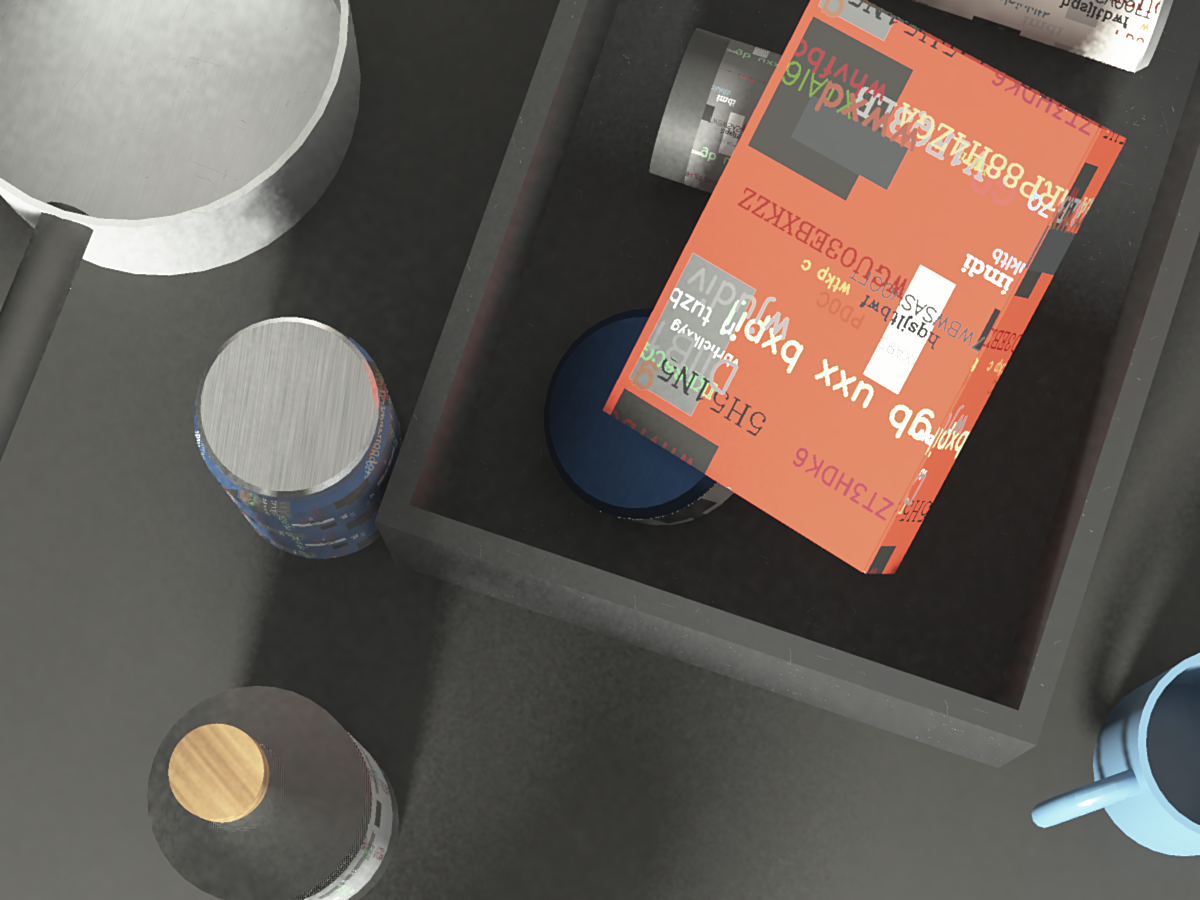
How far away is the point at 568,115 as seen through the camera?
1.317 meters

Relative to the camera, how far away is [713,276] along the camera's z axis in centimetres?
124.6

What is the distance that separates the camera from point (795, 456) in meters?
1.227

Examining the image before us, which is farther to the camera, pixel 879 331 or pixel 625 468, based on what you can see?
pixel 625 468

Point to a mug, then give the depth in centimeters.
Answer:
[1133, 771], 122.1 centimeters

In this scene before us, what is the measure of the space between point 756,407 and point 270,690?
226 millimetres

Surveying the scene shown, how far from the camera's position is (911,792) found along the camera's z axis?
1315 mm

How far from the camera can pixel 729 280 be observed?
1243 mm

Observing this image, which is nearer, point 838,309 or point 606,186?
point 838,309

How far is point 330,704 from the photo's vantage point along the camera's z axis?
4.337 feet

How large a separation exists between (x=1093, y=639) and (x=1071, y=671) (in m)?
0.016

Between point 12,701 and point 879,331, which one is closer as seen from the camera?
point 879,331

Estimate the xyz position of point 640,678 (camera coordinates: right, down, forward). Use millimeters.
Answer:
(17, 93, 1323)

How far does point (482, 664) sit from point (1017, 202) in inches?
11.86

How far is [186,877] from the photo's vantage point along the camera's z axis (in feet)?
3.687

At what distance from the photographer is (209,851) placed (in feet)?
3.595

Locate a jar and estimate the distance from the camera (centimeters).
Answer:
[299,434], 118.5 centimeters

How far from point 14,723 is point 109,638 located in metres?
0.051

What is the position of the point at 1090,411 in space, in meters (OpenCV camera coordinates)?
(0.200, -0.016, 1.322)
